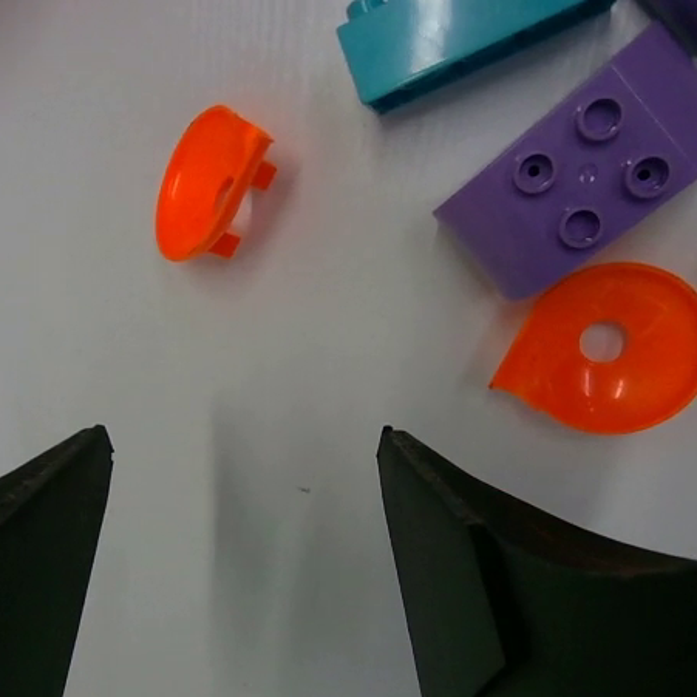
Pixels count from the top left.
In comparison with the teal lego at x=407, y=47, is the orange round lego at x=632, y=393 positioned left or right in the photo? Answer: right
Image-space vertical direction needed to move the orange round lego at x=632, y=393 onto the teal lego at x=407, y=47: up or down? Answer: up
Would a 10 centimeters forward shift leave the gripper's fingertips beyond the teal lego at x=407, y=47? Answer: yes
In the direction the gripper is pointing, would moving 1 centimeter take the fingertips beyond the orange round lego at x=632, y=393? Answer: no
